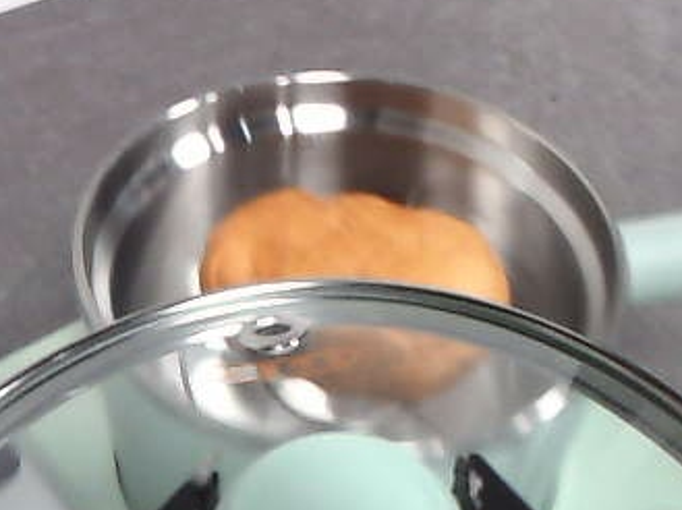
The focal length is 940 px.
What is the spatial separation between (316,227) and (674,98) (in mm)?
372

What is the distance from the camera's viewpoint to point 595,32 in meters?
0.628

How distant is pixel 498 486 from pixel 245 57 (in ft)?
1.670

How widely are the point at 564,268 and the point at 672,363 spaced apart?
16.1cm

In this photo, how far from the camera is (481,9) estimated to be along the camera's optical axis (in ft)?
2.116

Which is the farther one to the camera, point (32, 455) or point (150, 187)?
point (150, 187)

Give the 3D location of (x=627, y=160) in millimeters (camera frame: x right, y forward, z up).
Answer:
(161, 531, 53)

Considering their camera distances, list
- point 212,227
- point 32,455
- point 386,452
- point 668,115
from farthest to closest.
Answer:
point 668,115 > point 212,227 > point 32,455 > point 386,452

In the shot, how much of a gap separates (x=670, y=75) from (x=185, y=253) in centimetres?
40.5

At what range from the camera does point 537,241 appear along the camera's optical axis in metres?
0.306

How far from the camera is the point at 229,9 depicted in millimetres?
630

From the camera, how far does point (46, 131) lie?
52.5 centimetres

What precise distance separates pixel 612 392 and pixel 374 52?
0.454 metres

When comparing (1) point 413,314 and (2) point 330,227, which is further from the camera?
(2) point 330,227

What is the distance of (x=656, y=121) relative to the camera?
55.8 centimetres

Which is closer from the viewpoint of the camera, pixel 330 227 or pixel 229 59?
pixel 330 227

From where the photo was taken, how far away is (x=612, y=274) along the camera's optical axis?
0.877 feet

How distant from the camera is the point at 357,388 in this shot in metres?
0.191

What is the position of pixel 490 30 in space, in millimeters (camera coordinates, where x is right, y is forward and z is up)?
(99, 625, 149)

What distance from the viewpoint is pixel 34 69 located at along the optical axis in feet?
1.865

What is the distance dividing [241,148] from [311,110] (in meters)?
0.029

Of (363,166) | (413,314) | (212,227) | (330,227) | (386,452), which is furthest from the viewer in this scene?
(363,166)

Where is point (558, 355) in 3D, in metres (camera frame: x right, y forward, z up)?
(0.041, 0.178, -0.019)
